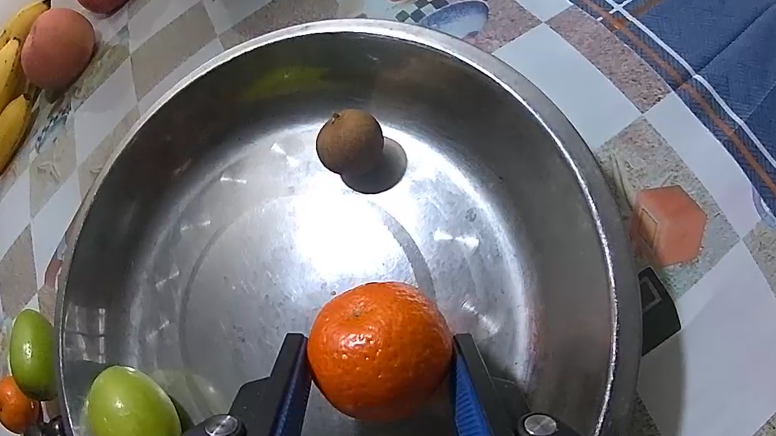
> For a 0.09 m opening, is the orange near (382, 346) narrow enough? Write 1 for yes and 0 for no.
1
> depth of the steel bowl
Around 0.184 m
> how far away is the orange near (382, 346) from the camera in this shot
Around 0.103 m
